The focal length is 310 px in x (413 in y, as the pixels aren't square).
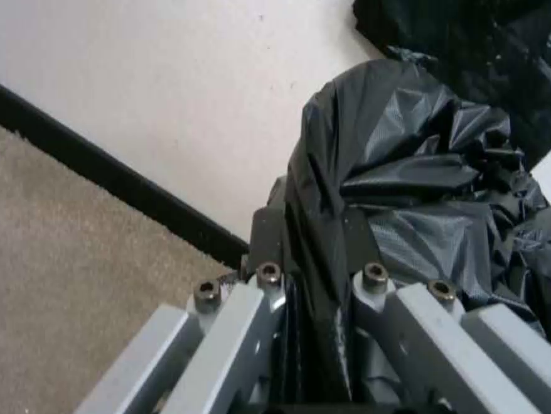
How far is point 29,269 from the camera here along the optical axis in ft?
1.311

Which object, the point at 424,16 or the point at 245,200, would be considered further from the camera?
the point at 245,200

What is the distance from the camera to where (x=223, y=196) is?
1.808 feet

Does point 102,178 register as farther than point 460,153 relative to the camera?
Yes

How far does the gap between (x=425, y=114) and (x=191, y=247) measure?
49.1cm

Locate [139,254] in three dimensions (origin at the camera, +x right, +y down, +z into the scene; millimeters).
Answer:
(-224, 58, 505)

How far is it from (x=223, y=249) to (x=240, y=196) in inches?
3.63

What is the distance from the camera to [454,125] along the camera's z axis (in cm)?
16.3

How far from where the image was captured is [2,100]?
482mm

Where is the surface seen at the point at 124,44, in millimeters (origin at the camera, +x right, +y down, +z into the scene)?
(-221, -179, 447)

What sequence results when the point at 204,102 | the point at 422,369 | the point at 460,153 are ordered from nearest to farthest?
the point at 422,369 → the point at 460,153 → the point at 204,102

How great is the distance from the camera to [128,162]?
529 millimetres

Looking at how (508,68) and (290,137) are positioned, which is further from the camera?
(290,137)

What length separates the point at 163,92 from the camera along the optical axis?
0.476 m

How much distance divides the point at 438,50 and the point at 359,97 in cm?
32.6

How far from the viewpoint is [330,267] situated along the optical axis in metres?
0.101

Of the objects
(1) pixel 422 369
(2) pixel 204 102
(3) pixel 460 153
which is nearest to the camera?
(1) pixel 422 369

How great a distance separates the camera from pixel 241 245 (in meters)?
0.590

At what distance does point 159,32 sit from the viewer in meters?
0.440

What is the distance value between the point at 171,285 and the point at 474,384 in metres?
0.498

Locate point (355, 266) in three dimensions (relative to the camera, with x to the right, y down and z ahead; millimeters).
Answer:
(26, 15, 101)

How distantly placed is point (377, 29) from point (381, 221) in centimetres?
33.6

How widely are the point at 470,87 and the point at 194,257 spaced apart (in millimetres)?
479
